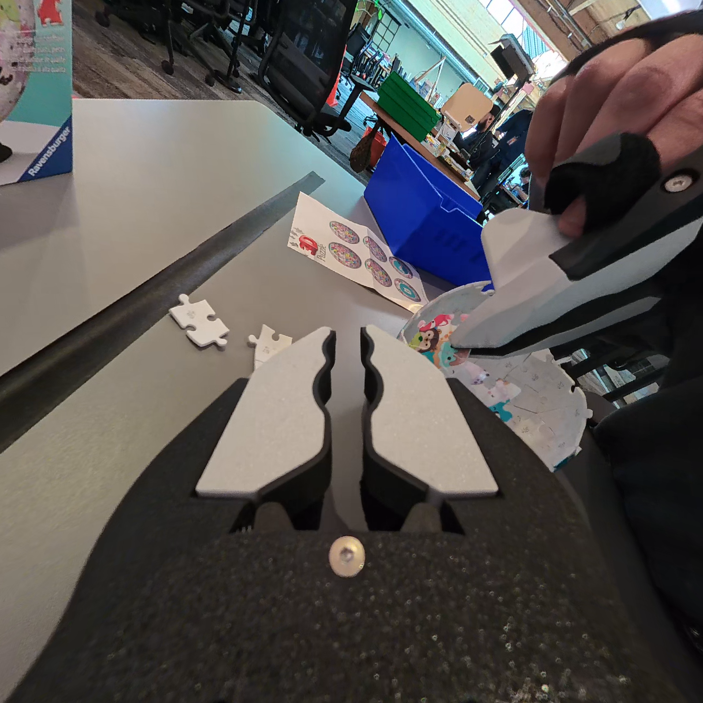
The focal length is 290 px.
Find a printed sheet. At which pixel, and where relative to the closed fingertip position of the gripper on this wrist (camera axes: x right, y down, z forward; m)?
[353, 251], offset (0.004, -0.119, 0.234)

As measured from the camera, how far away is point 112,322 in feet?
0.518

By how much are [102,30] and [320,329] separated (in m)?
3.030

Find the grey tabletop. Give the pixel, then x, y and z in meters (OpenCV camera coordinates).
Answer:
[159,159], at (-0.172, -0.172, 0.265)

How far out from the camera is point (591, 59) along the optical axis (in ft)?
0.392

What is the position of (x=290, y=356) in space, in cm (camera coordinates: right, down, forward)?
(-2.2, 0.2, 10.5)

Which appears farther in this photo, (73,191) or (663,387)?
(663,387)

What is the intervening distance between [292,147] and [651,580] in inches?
28.85

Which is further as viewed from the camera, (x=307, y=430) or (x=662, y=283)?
(x=662, y=283)

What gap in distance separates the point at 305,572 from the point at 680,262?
0.175m

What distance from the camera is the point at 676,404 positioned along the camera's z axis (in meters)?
0.361

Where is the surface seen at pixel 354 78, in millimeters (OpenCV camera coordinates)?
(18, -1560, 1688)

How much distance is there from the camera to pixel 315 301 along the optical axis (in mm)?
270

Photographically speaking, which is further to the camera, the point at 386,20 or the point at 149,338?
the point at 386,20

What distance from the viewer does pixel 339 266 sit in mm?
336

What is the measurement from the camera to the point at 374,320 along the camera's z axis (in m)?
0.308

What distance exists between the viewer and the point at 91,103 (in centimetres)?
25.7

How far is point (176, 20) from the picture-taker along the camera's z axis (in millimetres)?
2482

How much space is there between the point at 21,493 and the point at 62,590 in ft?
0.120

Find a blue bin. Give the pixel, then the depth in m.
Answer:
[418, 213], 0.411 m
